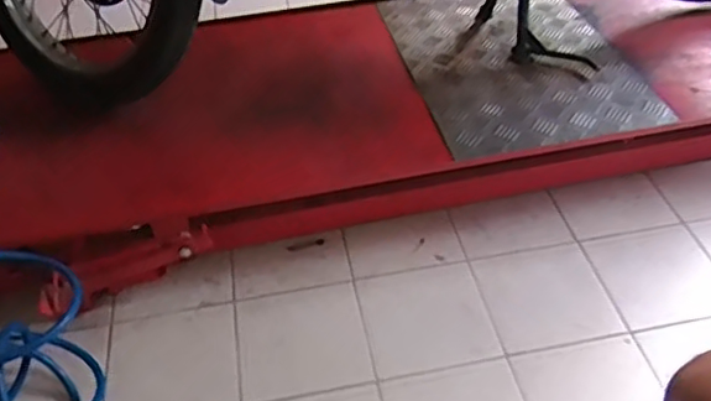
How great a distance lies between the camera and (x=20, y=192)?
1.102 m

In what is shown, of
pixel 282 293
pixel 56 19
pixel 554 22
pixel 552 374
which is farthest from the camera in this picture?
pixel 554 22

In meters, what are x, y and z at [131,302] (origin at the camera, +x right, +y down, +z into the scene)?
(-0.367, 0.167, 1.181)

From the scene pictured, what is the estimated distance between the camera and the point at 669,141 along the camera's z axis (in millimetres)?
1250

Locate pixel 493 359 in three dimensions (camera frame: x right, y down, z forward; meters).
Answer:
(0.208, 0.238, 1.071)

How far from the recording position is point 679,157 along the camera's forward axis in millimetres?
1276

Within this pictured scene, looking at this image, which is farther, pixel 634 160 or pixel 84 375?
pixel 634 160

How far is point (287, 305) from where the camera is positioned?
1164mm

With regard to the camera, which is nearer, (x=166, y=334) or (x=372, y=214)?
(x=166, y=334)

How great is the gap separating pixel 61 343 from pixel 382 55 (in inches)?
29.58

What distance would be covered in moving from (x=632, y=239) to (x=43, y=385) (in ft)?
3.183

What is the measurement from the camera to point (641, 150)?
1244mm

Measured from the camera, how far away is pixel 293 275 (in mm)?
1202

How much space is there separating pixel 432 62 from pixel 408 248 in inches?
14.45

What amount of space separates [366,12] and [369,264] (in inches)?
22.21

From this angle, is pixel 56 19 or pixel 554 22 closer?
pixel 56 19

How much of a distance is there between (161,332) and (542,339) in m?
0.586

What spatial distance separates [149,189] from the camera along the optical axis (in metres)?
1.130

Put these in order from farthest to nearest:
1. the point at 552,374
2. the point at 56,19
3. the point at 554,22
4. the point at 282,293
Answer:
the point at 554,22
the point at 56,19
the point at 282,293
the point at 552,374

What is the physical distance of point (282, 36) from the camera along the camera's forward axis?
4.523 ft

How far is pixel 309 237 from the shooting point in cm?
126.5

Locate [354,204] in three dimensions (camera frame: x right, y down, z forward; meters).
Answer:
(-0.002, 0.007, 1.258)

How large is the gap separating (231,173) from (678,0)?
98.3 cm
